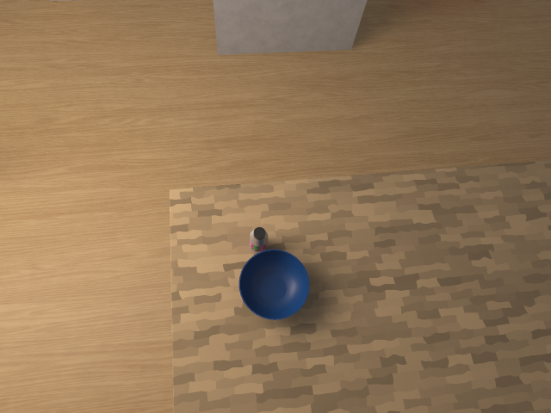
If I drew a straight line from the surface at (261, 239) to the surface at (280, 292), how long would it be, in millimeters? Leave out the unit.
152
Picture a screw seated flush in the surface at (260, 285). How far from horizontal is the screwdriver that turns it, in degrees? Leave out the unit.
84
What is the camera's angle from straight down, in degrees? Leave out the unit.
24
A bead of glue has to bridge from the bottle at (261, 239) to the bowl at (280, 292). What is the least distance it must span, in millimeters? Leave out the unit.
14
